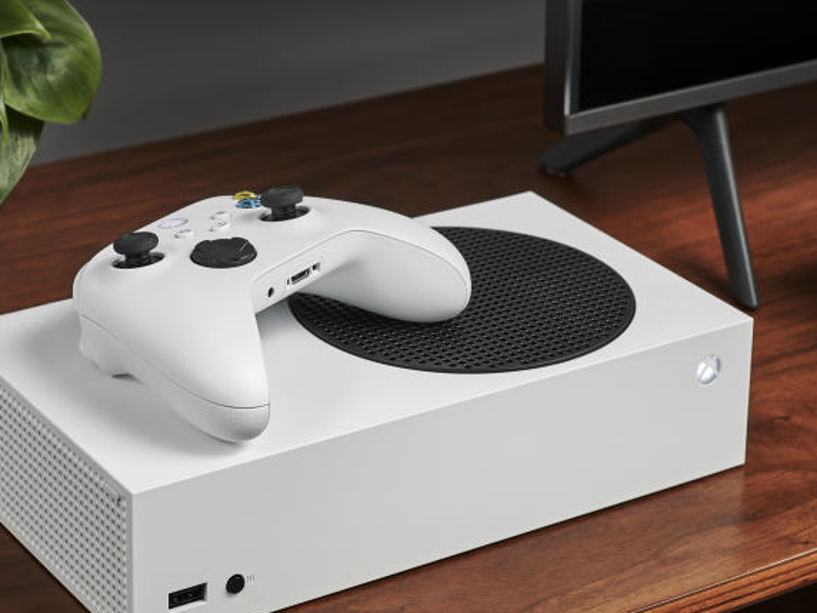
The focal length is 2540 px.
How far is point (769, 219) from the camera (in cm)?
128.2
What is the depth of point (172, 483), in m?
0.892
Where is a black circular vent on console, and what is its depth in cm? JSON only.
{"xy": [499, 310], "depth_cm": 102.7}
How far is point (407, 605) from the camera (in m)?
0.950
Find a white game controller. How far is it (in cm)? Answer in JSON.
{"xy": [237, 276], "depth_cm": 94.7}
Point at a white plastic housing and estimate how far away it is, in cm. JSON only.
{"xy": [332, 450], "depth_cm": 92.4}
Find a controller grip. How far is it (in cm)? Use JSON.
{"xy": [177, 387], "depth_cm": 91.3}
